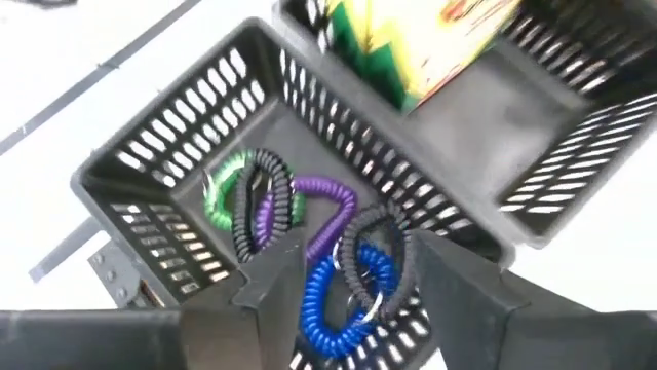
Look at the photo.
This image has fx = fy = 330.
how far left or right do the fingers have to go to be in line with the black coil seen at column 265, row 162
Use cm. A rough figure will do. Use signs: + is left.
4
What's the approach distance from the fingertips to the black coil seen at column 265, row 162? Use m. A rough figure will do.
0.07
